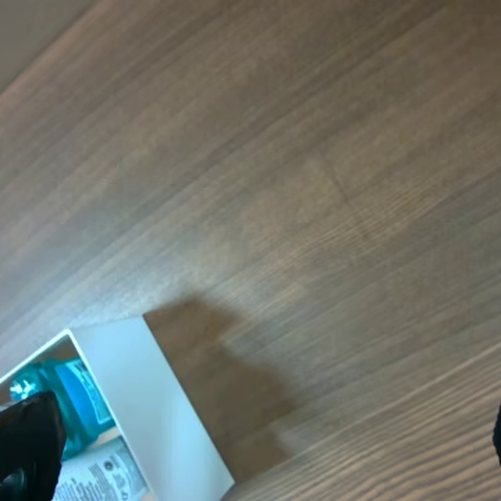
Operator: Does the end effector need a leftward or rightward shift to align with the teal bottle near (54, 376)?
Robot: left
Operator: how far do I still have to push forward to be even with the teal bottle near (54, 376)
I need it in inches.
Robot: 8
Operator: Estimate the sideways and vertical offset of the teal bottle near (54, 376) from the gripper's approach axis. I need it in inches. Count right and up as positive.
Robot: -7, -6
